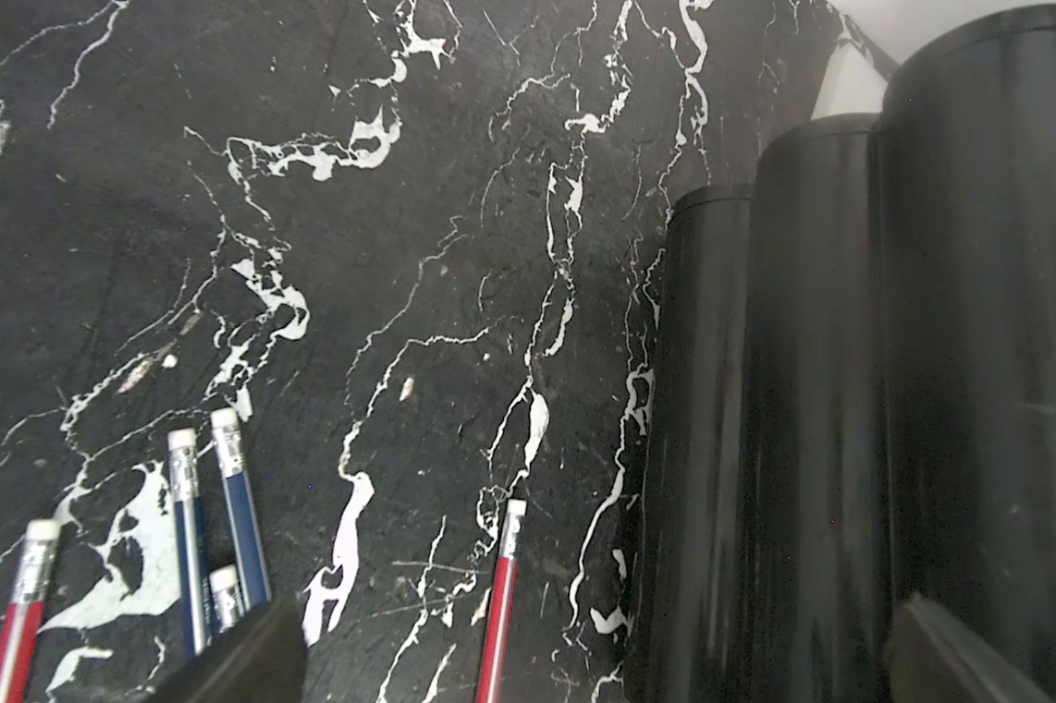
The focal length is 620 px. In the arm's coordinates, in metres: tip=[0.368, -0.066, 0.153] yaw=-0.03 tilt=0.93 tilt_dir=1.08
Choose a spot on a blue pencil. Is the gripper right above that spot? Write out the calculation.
Blue pencil: pixel (227, 442)
Spot straight below the gripper: (384, 571)
Error right in the image ≈ -0.053 m
Error up in the image ≈ 0.037 m
Image right, in the arm's axes = (cos(yaw), sin(yaw)) = (cos(-0.03), sin(-0.03)) = (1.000, -0.030)
Image up, in the arm's axes = (-sin(yaw), cos(yaw)) = (0.030, 1.000)
Move = error right * image right + error up * image up = -0.053 * (1.000, -0.030) + 0.037 * (0.030, 1.000) = (-0.052, 0.039) m
New position = tip + move = (0.368, -0.066) + (-0.052, 0.039) = (0.316, -0.027) m
Distance to move = sqrt((-0.052)^2 + 0.039^2) = 0.065 m
Lined up (within 0.02 m)? 0.065 >= 0.02, so no
